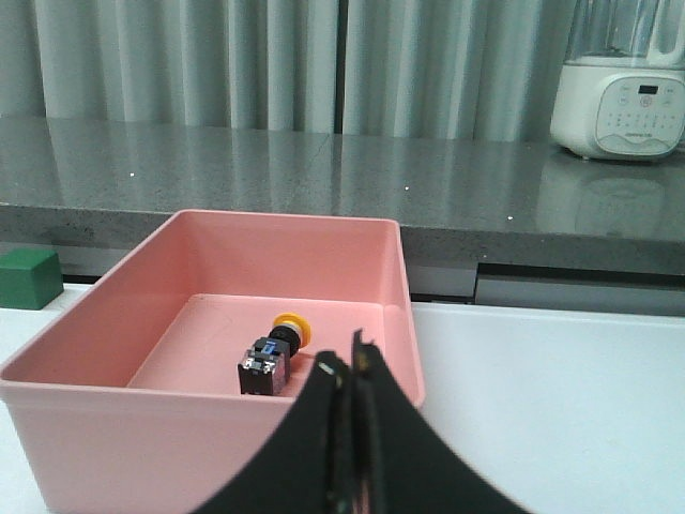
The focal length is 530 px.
So which is further, point (595, 28) or point (306, 199)?
Answer:
point (595, 28)
Depth estimate for point (488, 388), please.
Answer:
~18.2 inches
Can you tell how far point (668, 409) is from the camera?
Answer:
~17.5 inches
What distance is point (669, 253) from the camera at?
Answer:
~22.2 inches
Distance from camera: which is greater, point (436, 45) or point (289, 423)?
Answer:
point (436, 45)
Please estimate how far point (488, 388) lies from point (595, 28).
Answer:
~31.8 inches
Please give distance of point (669, 253) from point (668, 409).
Answer:
~7.5 inches
